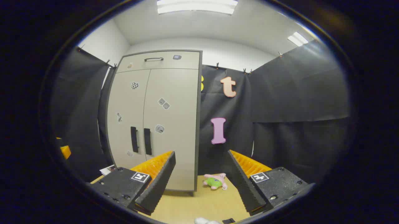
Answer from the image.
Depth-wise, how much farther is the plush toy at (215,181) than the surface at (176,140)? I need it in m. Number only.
0.162
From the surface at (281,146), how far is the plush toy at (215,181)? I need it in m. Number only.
0.683
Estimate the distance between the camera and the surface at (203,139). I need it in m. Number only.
0.974
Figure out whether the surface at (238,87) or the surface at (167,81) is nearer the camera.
surface at (167,81)
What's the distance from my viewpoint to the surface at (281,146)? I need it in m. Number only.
0.648
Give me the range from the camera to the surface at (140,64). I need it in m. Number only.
0.424
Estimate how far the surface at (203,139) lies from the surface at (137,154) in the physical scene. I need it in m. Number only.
0.682
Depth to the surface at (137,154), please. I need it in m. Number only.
0.398
